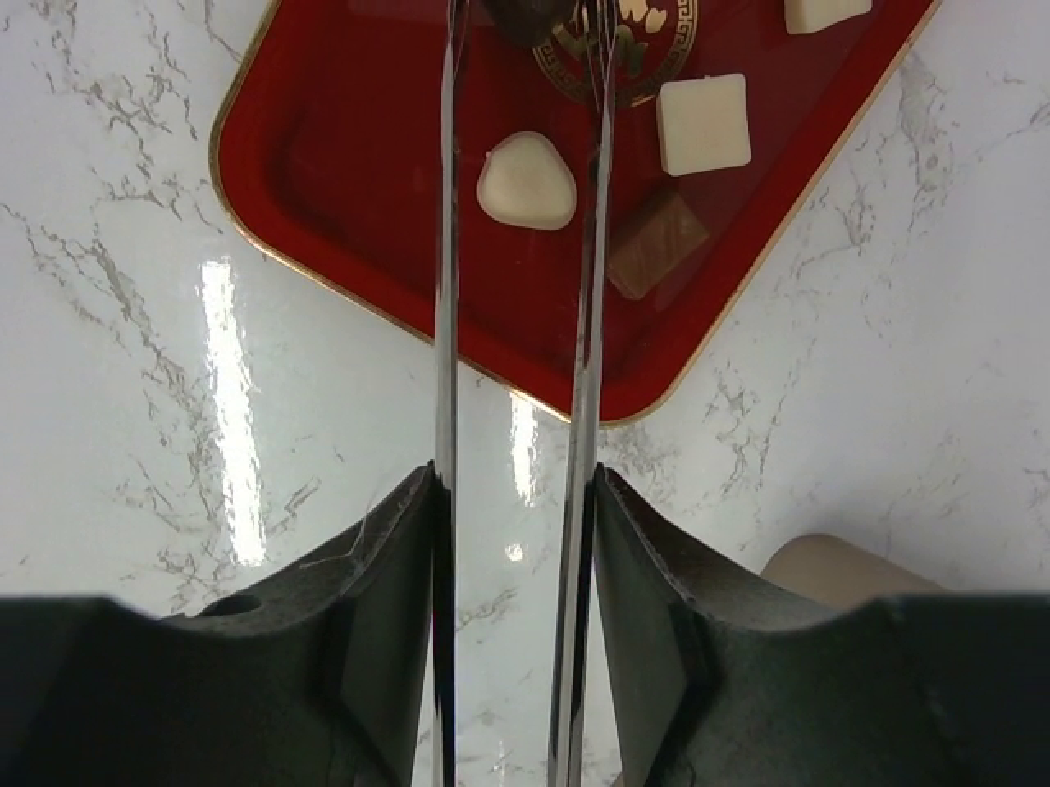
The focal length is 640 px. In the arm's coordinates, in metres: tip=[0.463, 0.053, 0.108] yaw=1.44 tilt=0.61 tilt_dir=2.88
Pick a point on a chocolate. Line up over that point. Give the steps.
Chocolate: at (665, 230)
Spot straight below the gripper: (492, 385)
Offset right in the image ≈ 0.057 m
Offset up in the image ≈ 0.056 m
Image right, in the arm's axes = (cos(yaw), sin(yaw)) = (cos(1.44), sin(1.44)) = (0.130, 0.991)
Image up, in the arm's axes = (-sin(yaw), cos(yaw)) = (-0.991, 0.130)
Move = offset right × image right + offset up × image up = 0.057 × (0.130, 0.991) + 0.056 × (-0.991, 0.130) = (-0.048, 0.064) m
New position = tip + move = (0.463, 0.053) + (-0.048, 0.064) = (0.415, 0.117) m
Length of the move = √((-0.048)² + 0.064²) = 0.080 m
Lined up already (within 0.02 m)? 0.080 ≥ 0.02, so no
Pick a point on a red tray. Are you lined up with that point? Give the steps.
Red tray: at (325, 130)
Spot straight below the gripper: (492, 385)
Offset right in the image ≈ -0.053 m
Offset up in the image ≈ 0.089 m
Image right, in the arm's axes = (cos(yaw), sin(yaw)) = (cos(1.44), sin(1.44)) = (0.130, 0.991)
Image up, in the arm's axes = (-sin(yaw), cos(yaw)) = (-0.991, 0.130)
Move = offset right × image right + offset up × image up = -0.053 × (0.130, 0.991) + 0.089 × (-0.991, 0.130) = (-0.095, -0.041) m
New position = tip + move = (0.463, 0.053) + (-0.095, -0.041) = (0.368, 0.012) m
Length of the move = √((-0.095)² + (-0.041)²) = 0.103 m
Lined up (within 0.02 m)? 0.103 ≥ 0.02, so no
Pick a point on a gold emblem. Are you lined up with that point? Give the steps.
Gold emblem: at (653, 28)
Spot straight below the gripper: (492, 385)
Offset right in the image ≈ 0.054 m
Offset up in the image ≈ 0.119 m
Image right, in the arm's axes = (cos(yaw), sin(yaw)) = (cos(1.44), sin(1.44)) = (0.130, 0.991)
Image up, in the arm's axes = (-sin(yaw), cos(yaw)) = (-0.991, 0.130)
Move = offset right × image right + offset up × image up = 0.054 × (0.130, 0.991) + 0.119 × (-0.991, 0.130) = (-0.111, 0.069) m
New position = tip + move = (0.463, 0.053) + (-0.111, 0.069) = (0.352, 0.122) m
Length of the move = √((-0.111)² + 0.069²) = 0.131 m
Lined up (within 0.02 m)? 0.131 ≥ 0.02, so no
